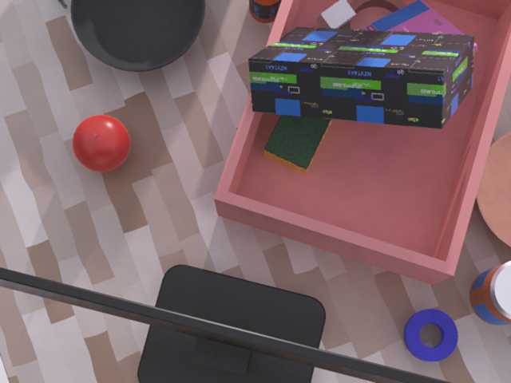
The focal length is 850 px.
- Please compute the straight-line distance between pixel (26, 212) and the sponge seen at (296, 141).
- 14.7 in
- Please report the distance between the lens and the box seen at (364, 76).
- 37.6 in
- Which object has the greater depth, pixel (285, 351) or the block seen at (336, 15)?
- the block seen at (336, 15)
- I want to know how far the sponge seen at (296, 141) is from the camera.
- 44.2 in
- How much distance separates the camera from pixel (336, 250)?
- 43.8 in
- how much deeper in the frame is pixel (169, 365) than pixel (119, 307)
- 19.0 in
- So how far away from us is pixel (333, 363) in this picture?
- 24.0 in
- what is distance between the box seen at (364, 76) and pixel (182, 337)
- 16.2 in
